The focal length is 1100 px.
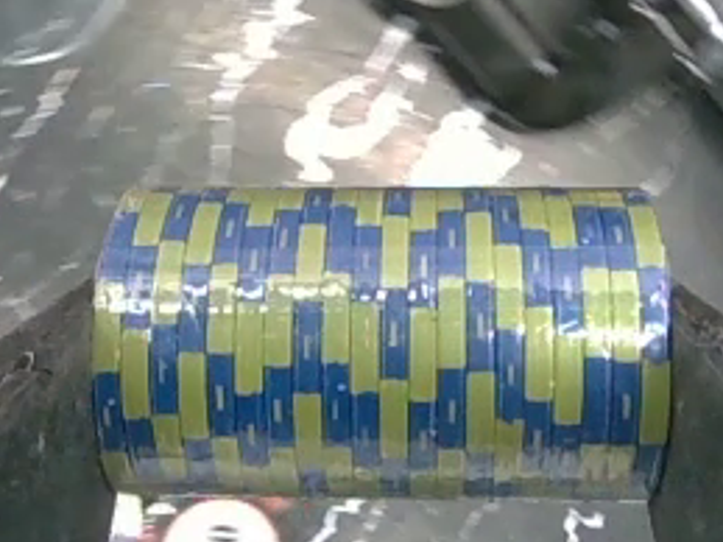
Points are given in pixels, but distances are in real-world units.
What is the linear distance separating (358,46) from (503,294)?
0.732 feet

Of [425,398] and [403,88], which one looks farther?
[403,88]

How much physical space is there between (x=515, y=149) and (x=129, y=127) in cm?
11.9

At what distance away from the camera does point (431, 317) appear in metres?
0.124

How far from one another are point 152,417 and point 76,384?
0.042 feet

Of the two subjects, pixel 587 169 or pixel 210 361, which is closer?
pixel 210 361

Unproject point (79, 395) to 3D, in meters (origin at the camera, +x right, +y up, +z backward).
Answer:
(-0.030, -0.013, -0.119)

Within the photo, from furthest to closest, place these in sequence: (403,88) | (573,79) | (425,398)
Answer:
(403,88) > (573,79) > (425,398)

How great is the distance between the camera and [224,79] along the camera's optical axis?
1.085 feet

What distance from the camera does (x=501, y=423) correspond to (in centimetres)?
12.5

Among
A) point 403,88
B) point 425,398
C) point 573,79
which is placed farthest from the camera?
point 403,88

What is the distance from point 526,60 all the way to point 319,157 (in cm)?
6.9

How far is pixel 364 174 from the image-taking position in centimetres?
33.8

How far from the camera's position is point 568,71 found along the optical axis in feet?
1.037

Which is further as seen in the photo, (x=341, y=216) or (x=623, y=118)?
(x=623, y=118)

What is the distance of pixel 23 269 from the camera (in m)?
0.326

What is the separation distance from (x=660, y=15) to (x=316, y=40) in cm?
10.3

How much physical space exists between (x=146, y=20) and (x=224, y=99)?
0.109ft

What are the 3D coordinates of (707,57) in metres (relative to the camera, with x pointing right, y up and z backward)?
(0.097, 0.060, -0.300)

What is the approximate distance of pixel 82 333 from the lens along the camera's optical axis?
4.86 inches

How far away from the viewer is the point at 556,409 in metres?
0.124

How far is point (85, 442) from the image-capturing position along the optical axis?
121 mm

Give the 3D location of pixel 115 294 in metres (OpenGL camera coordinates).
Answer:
(-0.028, -0.003, -0.129)
